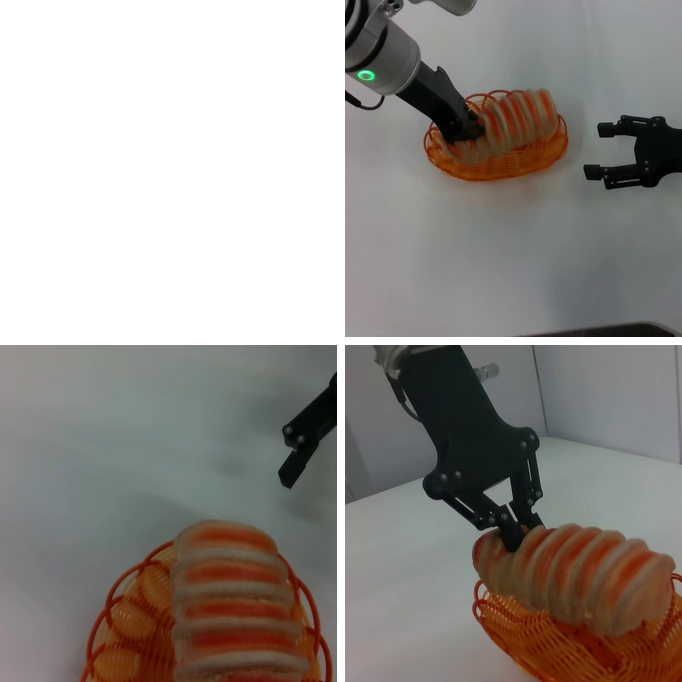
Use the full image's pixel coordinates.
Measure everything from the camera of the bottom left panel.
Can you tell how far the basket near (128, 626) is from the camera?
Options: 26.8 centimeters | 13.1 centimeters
26.8 centimeters
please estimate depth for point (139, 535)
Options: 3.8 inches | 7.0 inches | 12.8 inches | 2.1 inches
12.8 inches
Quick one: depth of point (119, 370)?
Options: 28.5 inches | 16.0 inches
16.0 inches
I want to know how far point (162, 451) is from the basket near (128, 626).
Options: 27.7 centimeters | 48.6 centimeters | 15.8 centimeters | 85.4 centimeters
15.8 centimeters
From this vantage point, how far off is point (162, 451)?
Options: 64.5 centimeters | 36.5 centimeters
36.5 centimeters
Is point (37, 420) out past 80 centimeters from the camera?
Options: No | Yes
No
